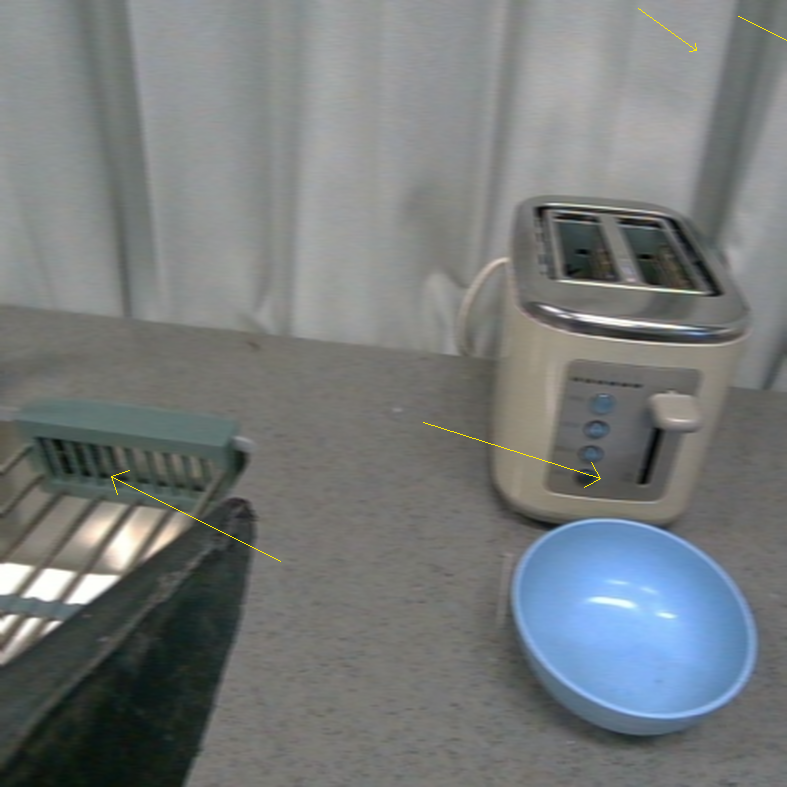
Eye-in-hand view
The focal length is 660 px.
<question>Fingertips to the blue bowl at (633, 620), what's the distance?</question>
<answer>Approx. 357 millimetres.</answer>
